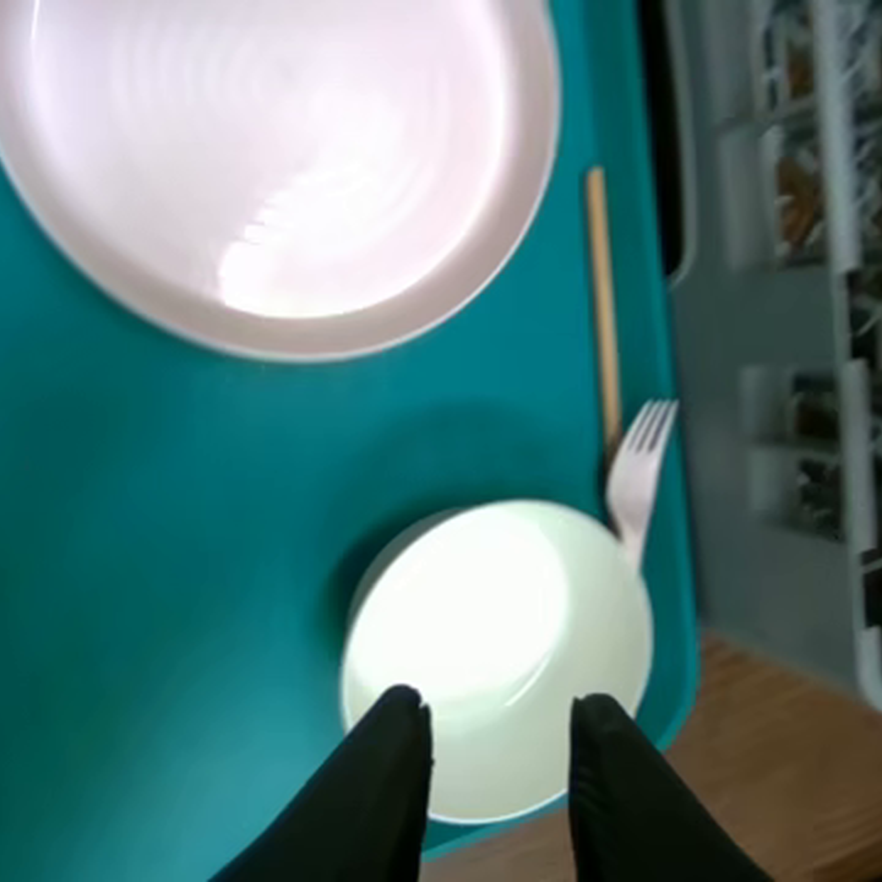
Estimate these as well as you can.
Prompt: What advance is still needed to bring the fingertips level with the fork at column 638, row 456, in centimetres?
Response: That'd be 22.3 cm.

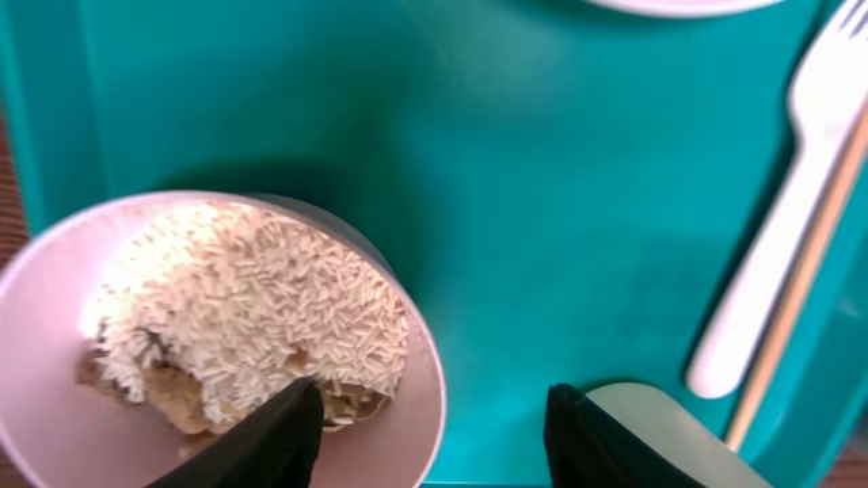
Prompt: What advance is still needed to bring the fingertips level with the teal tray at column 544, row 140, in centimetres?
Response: That'd be 7.8 cm.

